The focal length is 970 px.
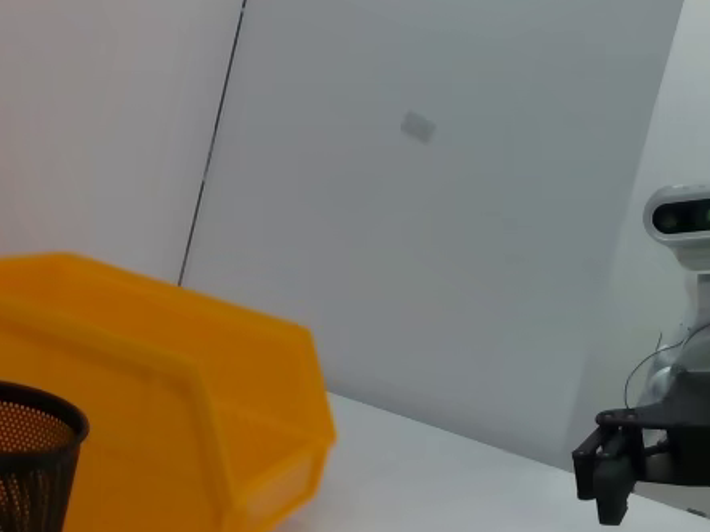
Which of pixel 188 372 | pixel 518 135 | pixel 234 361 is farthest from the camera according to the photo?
pixel 518 135

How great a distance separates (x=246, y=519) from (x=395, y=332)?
1.426ft

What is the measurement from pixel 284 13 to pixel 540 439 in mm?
471

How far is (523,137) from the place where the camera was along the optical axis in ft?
2.889

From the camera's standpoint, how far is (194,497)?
496mm

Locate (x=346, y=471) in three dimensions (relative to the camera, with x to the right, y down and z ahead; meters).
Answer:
(-0.006, 0.153, 0.734)

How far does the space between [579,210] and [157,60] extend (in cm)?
39.1

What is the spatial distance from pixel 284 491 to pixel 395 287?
0.392 metres

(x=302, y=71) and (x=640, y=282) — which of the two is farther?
(x=640, y=282)

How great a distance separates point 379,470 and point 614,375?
6.548ft

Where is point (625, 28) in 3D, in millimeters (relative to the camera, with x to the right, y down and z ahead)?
(238, -210, 848)

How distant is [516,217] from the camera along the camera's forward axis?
2.911 feet

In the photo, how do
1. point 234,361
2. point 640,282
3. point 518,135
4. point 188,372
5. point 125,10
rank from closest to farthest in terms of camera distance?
point 188,372
point 234,361
point 125,10
point 518,135
point 640,282

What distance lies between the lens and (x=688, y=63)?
2573mm

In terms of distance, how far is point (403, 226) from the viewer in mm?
919

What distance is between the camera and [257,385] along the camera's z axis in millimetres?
612

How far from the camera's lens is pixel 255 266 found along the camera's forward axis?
37.97 inches

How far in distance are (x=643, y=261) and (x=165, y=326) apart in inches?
85.66

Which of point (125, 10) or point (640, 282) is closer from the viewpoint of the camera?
point (125, 10)

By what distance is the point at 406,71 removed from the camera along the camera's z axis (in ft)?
2.980

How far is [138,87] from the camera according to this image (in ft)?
2.667

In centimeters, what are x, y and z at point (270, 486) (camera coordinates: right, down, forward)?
(-4.5, 11.8, 53.1)
